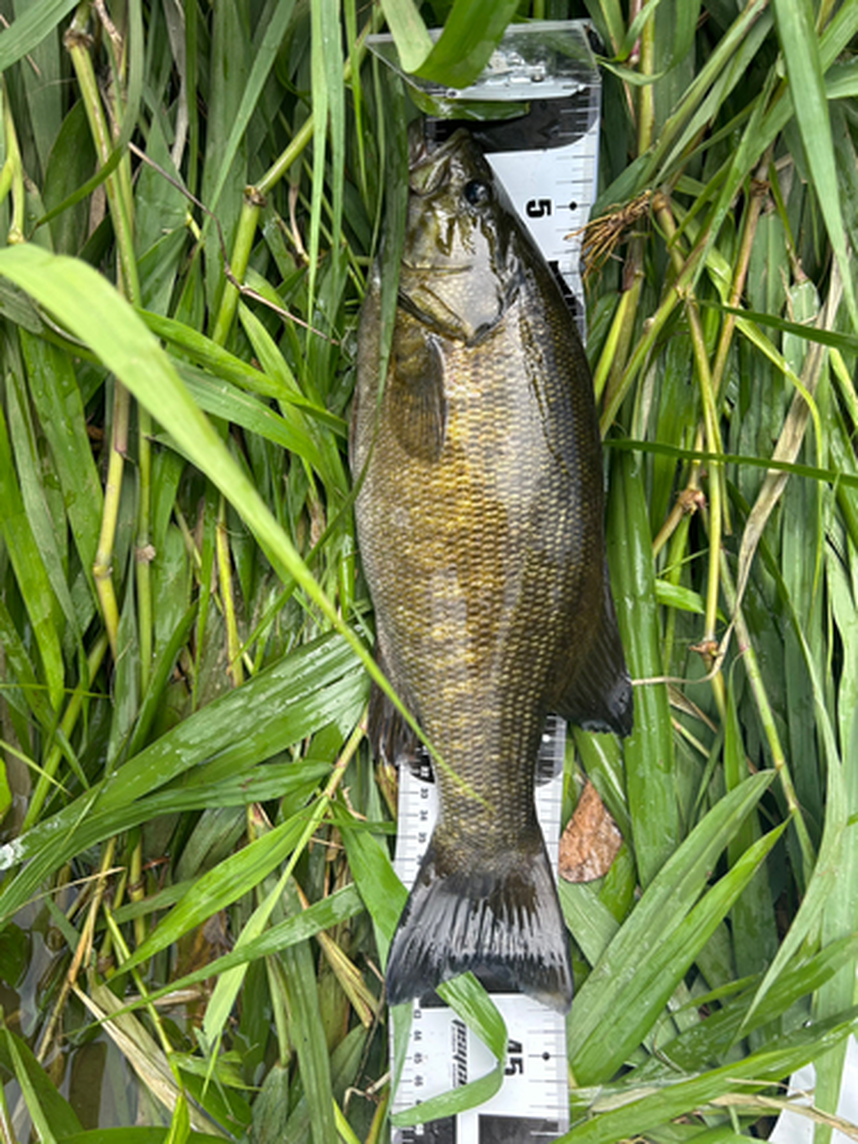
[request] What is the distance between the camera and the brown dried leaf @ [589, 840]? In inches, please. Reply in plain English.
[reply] Seen from the camera, the brown dried leaf @ [589, 840] lies at a depth of 19.0 inches.
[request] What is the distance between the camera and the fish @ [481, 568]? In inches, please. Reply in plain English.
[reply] Seen from the camera, the fish @ [481, 568] lies at a depth of 16.8 inches.
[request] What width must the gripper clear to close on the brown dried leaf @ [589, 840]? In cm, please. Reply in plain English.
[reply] The span of the brown dried leaf @ [589, 840] from edge to edge is 2.9 centimetres.
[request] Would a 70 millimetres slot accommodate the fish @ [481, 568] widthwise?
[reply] Nope.
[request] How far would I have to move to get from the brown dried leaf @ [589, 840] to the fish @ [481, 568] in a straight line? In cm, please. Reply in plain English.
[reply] A straight line from the brown dried leaf @ [589, 840] to the fish @ [481, 568] would be 15.9 centimetres long.
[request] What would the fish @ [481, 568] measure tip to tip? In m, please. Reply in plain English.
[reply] A ruler laid along the fish @ [481, 568] would read about 0.384 metres.
